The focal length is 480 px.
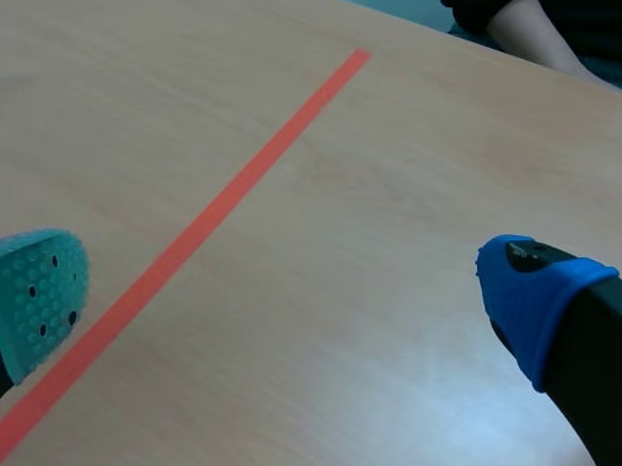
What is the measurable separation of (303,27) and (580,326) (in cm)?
56.7

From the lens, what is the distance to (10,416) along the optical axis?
0.985ft

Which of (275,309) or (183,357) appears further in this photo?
(275,309)

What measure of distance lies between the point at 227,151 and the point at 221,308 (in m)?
0.16

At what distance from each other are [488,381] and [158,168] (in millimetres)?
323

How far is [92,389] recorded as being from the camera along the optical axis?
0.31 meters

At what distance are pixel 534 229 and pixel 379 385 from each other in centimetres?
20.1

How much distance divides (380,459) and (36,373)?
0.757ft

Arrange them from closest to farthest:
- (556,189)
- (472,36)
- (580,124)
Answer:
1. (556,189)
2. (580,124)
3. (472,36)

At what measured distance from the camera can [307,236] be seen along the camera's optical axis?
0.39 m

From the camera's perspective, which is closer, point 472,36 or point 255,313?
point 255,313

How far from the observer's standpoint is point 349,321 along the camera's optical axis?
34.9cm

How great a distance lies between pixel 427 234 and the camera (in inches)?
15.76

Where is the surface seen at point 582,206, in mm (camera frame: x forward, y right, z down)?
(427, 248, -24)

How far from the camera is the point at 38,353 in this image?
98 mm

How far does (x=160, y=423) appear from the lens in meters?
0.30

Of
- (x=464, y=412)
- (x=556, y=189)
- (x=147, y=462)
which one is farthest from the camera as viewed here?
(x=556, y=189)

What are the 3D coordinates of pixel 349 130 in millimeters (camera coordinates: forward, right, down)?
(475, 38, -101)

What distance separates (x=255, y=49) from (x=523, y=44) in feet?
1.33

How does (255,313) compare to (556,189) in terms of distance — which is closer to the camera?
(255,313)

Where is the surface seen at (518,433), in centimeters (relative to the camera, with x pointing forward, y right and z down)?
(30.5, 13.6, 13.1)

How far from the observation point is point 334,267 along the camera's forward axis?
37.7 centimetres

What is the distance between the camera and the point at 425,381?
1.064ft
